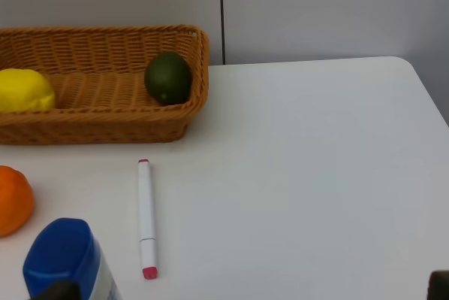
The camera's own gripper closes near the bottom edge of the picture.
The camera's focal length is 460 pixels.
Do I correct left or right to get aligned with the white blue-capped bottle near (65, 252)? Tell me briefly.
Hmm, left.
How much space is there between your fingertips and the orange near (17, 201)? Tell me briefly.
About 38.5 centimeters.
How much more must the gripper move forward for its fingers to be level with the white blue-capped bottle near (65, 252)? Tell me briefly.
It's 12.1 centimeters.
